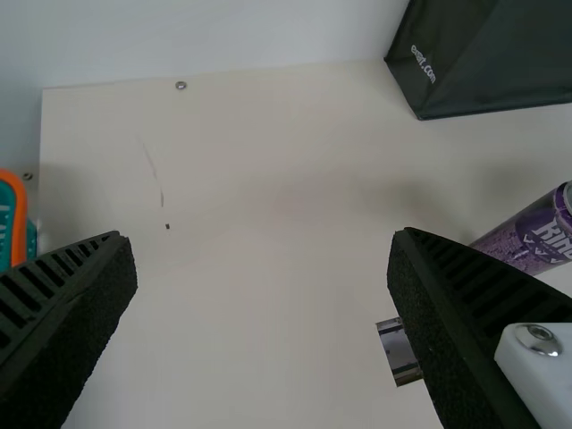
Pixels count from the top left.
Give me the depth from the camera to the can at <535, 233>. about 28.7 cm
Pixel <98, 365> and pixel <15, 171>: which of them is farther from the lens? pixel <15, 171>
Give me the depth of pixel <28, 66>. about 40.8 cm
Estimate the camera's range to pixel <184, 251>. about 36.2 cm
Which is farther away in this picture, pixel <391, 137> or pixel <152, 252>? pixel <391, 137>
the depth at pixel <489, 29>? about 37.4 cm
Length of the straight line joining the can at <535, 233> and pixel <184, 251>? about 32.3 cm
